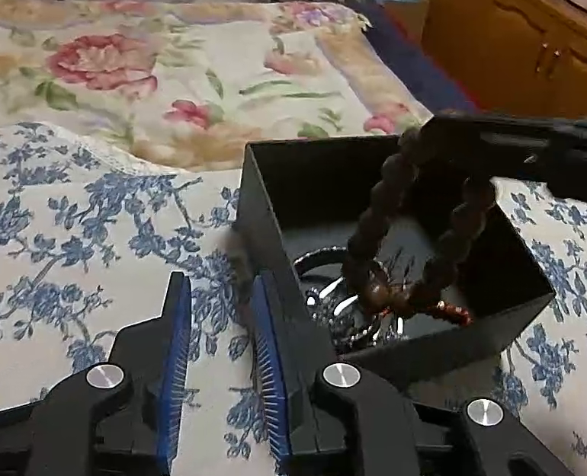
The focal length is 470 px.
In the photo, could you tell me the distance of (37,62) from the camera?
0.877m

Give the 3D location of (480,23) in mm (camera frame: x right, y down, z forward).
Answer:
(734, -767, 1539)

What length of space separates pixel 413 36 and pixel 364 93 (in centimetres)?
100.4

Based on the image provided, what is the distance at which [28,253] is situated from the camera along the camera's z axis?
0.229m

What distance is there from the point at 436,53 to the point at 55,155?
5.455 ft

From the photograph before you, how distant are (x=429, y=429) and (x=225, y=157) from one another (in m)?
0.693

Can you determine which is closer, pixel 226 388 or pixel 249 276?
pixel 226 388

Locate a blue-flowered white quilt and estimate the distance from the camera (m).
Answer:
(11, 246), 0.229 m

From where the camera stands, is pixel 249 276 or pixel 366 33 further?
pixel 366 33

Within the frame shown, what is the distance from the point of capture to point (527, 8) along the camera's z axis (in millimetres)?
1327

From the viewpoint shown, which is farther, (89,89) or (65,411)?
(89,89)

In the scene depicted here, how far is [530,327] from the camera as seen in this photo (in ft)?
0.861

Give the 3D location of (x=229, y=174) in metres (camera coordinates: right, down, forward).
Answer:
(-0.042, -0.041, 0.304)

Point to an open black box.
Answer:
(278, 199)

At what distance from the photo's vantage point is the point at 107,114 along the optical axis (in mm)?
775

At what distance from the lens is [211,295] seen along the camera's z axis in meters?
0.240

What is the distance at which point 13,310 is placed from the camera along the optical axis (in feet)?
0.671

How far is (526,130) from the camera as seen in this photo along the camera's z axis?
13.1 centimetres
